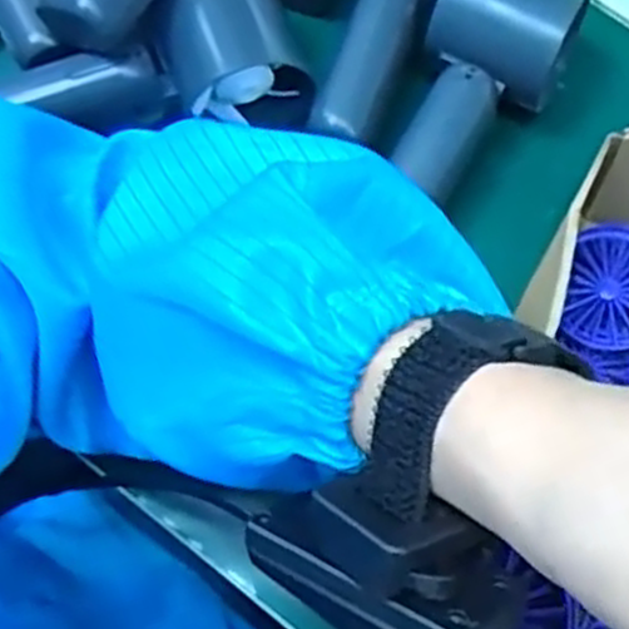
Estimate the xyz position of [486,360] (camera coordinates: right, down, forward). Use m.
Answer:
(0.040, 0.010, 0.215)

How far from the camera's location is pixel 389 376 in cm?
22.3

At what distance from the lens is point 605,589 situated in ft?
0.548

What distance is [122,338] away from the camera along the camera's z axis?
26.6cm

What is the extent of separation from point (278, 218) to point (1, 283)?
9.1cm

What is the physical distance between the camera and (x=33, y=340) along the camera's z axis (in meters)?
0.304

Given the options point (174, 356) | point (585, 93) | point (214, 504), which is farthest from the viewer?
point (585, 93)

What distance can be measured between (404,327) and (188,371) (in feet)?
0.209

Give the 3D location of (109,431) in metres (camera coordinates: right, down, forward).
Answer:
(-0.066, 0.038, 0.320)

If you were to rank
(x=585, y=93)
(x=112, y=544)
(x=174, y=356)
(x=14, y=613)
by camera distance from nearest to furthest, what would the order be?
(x=174, y=356), (x=14, y=613), (x=585, y=93), (x=112, y=544)

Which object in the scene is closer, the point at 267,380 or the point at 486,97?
the point at 267,380

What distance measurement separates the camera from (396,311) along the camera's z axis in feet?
0.761

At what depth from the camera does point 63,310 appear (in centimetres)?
28.8

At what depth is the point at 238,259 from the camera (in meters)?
0.243

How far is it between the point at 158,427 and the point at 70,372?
0.167 ft

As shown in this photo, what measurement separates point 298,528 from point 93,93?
0.716ft

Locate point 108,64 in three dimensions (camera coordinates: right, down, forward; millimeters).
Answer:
(-77, -96, 380)

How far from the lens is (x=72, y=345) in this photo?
11.76 inches

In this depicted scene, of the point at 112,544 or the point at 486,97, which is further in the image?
the point at 112,544

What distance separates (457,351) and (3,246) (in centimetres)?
13.7

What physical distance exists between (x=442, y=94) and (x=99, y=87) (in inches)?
5.26

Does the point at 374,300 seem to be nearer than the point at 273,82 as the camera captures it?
Yes

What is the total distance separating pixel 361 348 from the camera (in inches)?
9.01
